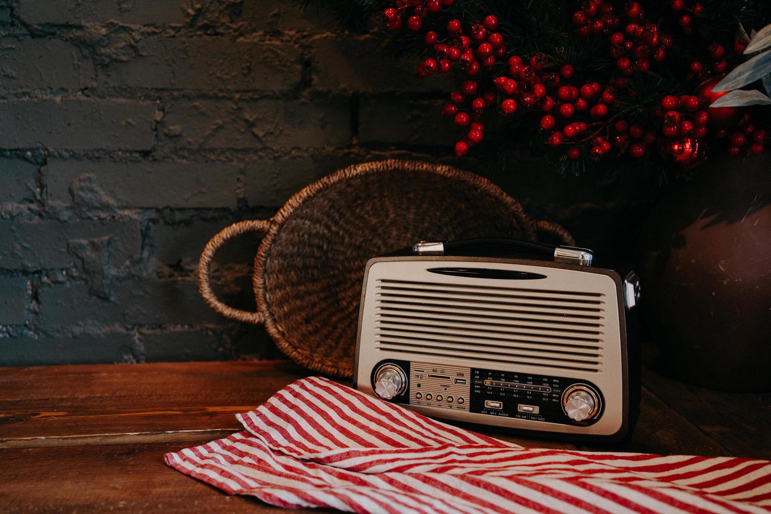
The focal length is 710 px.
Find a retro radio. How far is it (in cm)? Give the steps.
Location: (502, 336)
Edges: (361, 313), (638, 361)
Size in the image = sqrt((638 - 361)**2 + (361 - 313)**2) = 281 px
True size ~ 24.1 cm
Depth = focal length * true size / size in the image = 710 * 24.1 / 281 = 60.9 cm
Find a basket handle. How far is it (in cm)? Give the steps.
Location: (207, 265)
Edges: (221, 313), (233, 223)
Size in the image = sqrt((233 - 221)**2 + (313 - 223)**2) = 91 px
True size ~ 9.7 cm
Depth = focal length * true size / size in the image = 710 * 9.7 / 91 = 75.7 cm
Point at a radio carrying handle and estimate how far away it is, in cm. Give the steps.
Location: (511, 244)
Edges: (414, 245), (593, 253)
Size in the image = sqrt((593 - 414)**2 + (253 - 245)**2) = 179 px
True size ~ 16.2 cm
Depth = focal length * true size / size in the image = 710 * 16.2 / 179 = 64.3 cm
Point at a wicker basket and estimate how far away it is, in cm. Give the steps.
Location: (346, 241)
Edges: (216, 311), (494, 185)
Size in the image = sqrt((494 - 216)**2 + (311 - 185)**2) = 305 px
True size ~ 33.8 cm
Depth = focal length * true size / size in the image = 710 * 33.8 / 305 = 78.7 cm
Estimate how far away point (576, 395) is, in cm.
58.9
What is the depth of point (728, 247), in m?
0.66
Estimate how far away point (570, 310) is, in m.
0.59
